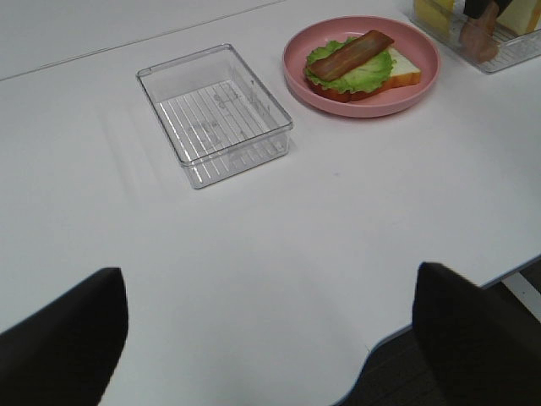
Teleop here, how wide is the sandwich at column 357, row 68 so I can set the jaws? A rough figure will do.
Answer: 14 cm.
